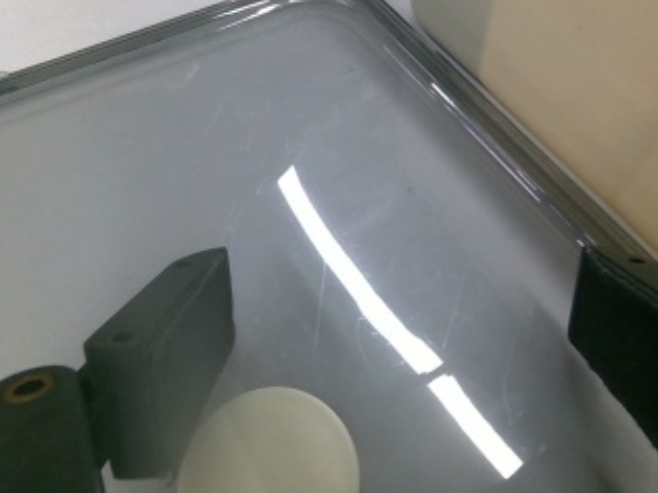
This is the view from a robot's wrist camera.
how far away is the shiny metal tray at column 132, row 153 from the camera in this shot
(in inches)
Roughly 5.6 inches from the viewpoint.

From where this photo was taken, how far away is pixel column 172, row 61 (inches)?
About 6.3 inches from the camera.

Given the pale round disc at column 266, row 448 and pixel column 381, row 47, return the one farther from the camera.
Pixel column 381, row 47 is more distant.

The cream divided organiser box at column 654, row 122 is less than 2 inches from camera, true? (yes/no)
no

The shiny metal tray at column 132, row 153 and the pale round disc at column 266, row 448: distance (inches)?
About 3.8 inches.

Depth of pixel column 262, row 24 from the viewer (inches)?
Looks like 6.6 inches.

